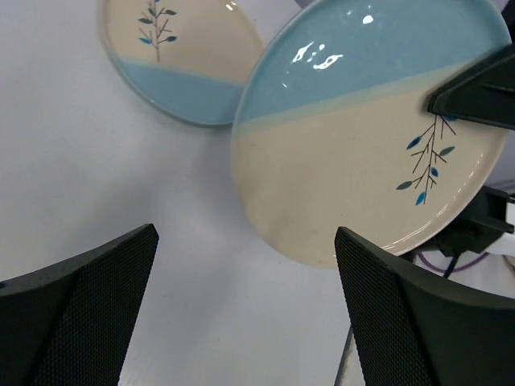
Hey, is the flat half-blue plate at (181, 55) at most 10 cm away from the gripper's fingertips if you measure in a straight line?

no

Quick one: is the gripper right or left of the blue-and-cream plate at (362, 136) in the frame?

left

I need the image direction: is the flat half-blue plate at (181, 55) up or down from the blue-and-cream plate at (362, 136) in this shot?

up

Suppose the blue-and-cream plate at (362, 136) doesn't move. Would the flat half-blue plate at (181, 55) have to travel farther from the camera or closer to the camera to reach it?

closer

